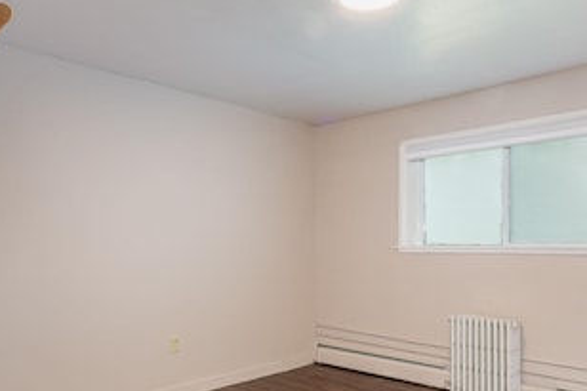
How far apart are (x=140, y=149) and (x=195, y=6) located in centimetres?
134

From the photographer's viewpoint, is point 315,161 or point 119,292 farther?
point 315,161

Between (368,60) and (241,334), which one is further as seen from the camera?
(241,334)

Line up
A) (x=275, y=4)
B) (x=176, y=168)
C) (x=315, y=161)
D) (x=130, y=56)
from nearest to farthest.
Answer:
1. (x=275, y=4)
2. (x=130, y=56)
3. (x=176, y=168)
4. (x=315, y=161)

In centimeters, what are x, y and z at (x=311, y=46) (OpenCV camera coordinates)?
(11, -86, 302)

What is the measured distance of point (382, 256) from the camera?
14.2ft

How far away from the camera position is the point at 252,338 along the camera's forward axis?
4177mm

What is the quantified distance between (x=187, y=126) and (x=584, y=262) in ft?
9.78

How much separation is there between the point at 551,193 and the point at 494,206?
421 millimetres

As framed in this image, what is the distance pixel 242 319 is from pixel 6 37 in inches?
102

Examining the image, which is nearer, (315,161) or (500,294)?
(500,294)

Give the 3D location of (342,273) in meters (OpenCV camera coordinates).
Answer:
(0.46, 0.77, 4.62)

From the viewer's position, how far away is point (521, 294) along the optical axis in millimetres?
3476

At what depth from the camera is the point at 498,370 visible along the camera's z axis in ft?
11.0

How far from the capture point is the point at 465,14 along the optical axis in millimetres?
2623

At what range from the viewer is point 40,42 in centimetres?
297

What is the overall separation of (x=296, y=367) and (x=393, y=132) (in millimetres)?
2323

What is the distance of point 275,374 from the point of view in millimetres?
4257

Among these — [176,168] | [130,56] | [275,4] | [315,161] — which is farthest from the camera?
[315,161]

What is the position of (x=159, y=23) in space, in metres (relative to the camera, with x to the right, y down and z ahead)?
(-0.71, -0.89, 2.72)

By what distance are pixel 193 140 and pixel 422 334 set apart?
243cm

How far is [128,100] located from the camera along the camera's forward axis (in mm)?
3524

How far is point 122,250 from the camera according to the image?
3.40m
